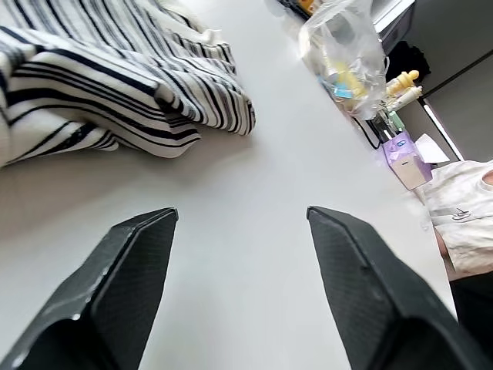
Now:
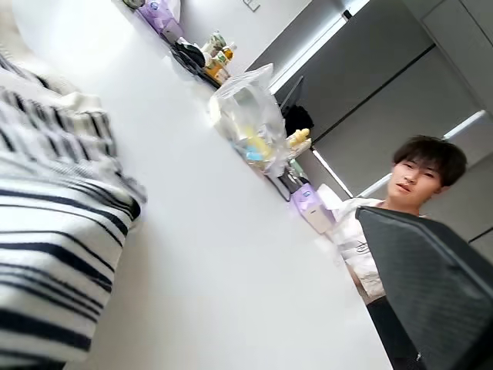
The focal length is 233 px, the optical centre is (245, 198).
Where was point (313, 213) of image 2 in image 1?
[405, 164]
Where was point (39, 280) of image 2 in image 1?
moved
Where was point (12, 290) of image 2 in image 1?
moved
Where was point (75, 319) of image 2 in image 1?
moved
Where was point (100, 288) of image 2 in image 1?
moved
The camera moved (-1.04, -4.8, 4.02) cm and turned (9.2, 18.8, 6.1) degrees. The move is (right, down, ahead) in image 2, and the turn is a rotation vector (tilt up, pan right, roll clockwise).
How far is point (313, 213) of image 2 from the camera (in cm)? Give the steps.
In image 1: (405, 164)
Lens distortion: small
Without the rotation = (405, 164) rotated by (-9.2, -18.8, -6.1) degrees = (307, 194)
Parallax in y = 194 − 213 = -19 px
Pixels from centre = 194 − 198 = -4 px
Depth = (focal length × move down − pixels from centre × move ahead) ÷ parallax = (233 × (-4.8) − (-4) × 4.02) ÷ (-19) = (-1118.4 − (-16.08)) ÷ (-19) = -1102.32 ÷ (-19) = 58.0 cm
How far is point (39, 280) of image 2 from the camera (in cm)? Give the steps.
In image 1: it moved, so can't triangulate
Estimated depth ≈ 7.1 cm
